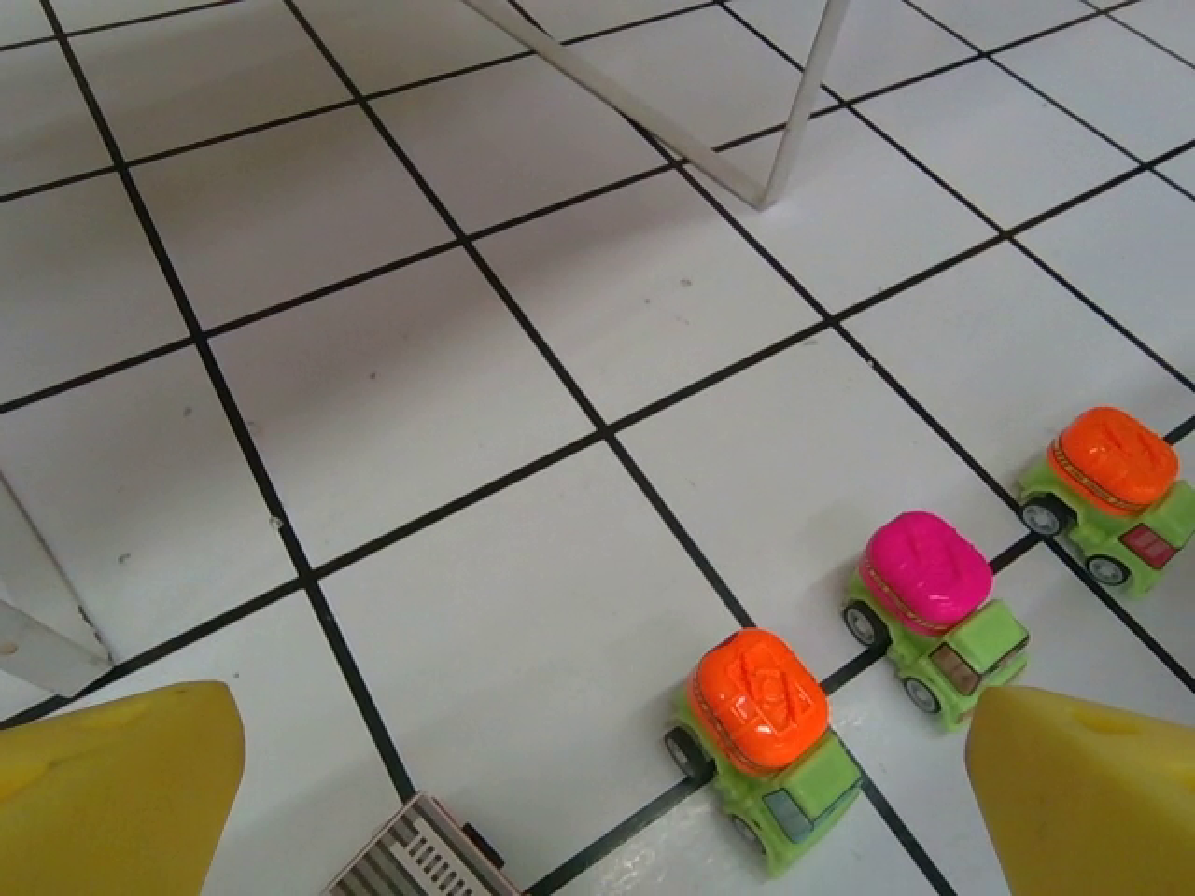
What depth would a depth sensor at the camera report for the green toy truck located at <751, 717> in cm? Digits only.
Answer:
16.1
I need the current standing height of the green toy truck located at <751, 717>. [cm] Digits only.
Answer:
3.6
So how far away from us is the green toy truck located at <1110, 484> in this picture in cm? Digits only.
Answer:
20.6
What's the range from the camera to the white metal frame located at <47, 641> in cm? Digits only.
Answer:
16.3
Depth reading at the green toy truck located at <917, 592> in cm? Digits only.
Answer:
18.3
